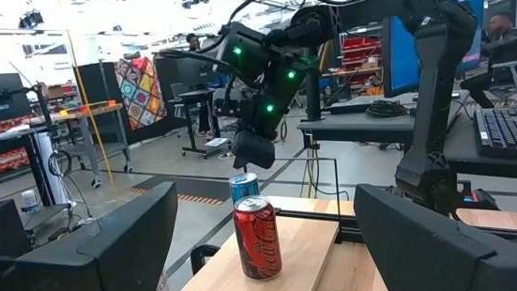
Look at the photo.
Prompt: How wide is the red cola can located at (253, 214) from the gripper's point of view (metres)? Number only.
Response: 0.062

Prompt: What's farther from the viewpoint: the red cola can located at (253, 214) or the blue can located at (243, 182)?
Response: blue can

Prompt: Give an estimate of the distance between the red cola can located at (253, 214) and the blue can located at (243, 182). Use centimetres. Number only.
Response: 9.5

